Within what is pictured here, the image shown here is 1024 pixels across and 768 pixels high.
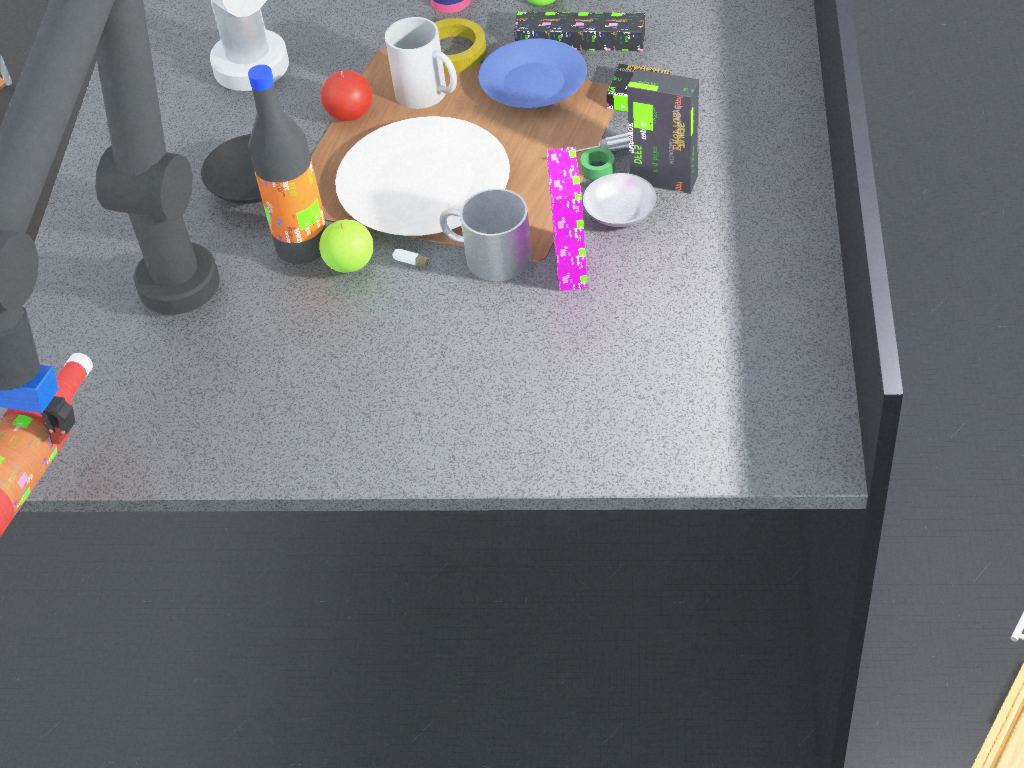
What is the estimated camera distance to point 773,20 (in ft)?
8.17

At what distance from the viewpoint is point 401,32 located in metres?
2.40

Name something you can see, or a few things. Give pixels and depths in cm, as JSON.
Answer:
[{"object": "screwdriver", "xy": [611, 143], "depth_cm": 230.8}, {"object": "mug", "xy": [418, 63], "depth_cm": 235.6}]

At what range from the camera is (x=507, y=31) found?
252.6cm

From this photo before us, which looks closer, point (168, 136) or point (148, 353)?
point (148, 353)

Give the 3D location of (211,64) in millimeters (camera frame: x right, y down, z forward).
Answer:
(-458, -487, 2482)

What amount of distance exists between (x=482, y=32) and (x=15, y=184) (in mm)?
936

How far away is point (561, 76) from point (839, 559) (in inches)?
32.30

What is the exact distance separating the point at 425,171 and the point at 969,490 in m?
1.22

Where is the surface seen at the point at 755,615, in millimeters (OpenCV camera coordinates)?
(417, 397, 2789)

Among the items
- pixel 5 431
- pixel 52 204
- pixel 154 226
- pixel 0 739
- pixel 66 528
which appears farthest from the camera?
pixel 66 528

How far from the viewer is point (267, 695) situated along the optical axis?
276.3 cm

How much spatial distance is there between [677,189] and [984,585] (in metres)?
1.00

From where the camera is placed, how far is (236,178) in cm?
234.4

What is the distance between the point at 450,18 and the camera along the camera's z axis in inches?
99.03

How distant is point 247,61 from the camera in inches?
97.04

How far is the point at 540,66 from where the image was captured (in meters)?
2.45

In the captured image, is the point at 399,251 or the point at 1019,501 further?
the point at 1019,501
